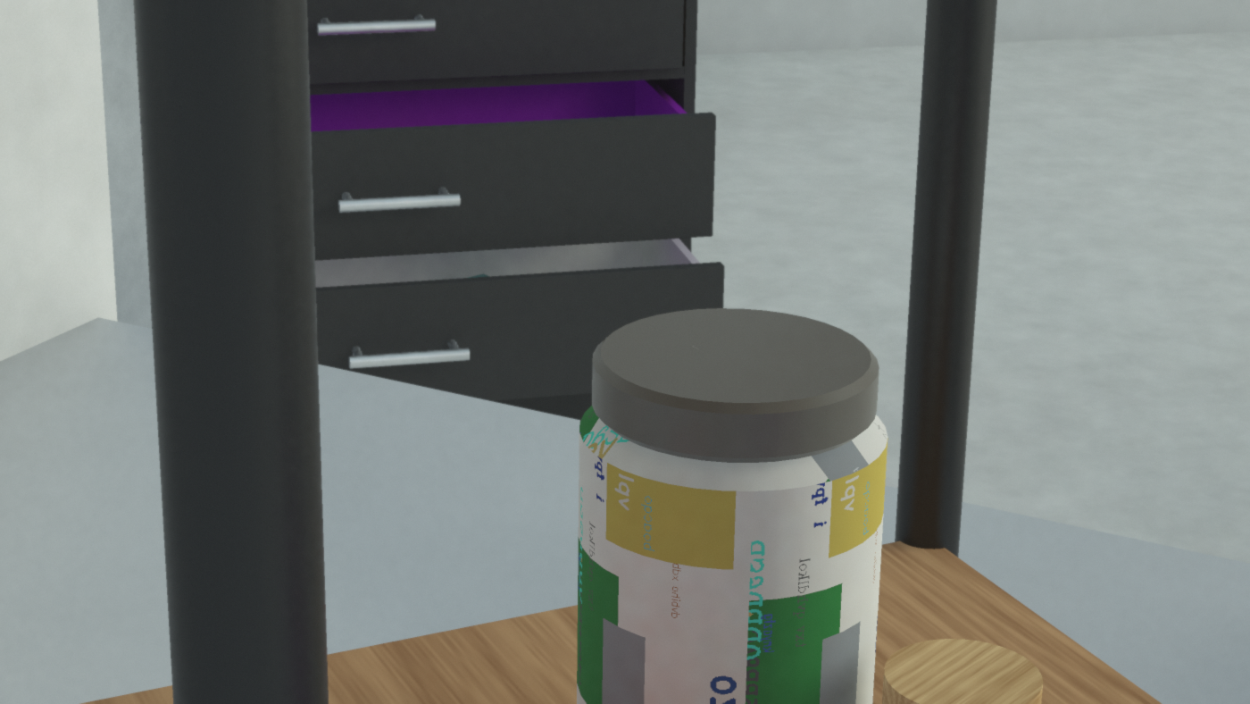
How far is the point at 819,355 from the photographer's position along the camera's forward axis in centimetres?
58.5

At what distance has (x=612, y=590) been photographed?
1.907 feet

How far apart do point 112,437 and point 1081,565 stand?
0.356 metres

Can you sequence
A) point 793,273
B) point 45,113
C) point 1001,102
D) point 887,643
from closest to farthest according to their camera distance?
point 887,643
point 45,113
point 793,273
point 1001,102

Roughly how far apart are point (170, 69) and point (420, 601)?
493mm

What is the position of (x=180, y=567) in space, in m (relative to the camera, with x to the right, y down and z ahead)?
(-0.058, 0.028, 0.313)

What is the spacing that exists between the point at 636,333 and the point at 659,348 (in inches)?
0.47

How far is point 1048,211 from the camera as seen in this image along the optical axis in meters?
3.323

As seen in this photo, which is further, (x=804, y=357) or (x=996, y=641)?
(x=996, y=641)

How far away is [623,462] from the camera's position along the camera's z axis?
1.866 ft

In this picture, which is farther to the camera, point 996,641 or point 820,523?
point 996,641

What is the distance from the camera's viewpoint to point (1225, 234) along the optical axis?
323.5 cm

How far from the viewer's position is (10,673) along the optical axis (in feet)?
2.359

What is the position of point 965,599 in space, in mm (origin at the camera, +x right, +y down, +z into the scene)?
(105, 76, 741)

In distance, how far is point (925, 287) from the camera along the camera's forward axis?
0.747 m

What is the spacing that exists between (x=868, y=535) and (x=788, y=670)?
38mm

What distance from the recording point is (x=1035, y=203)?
132.22 inches
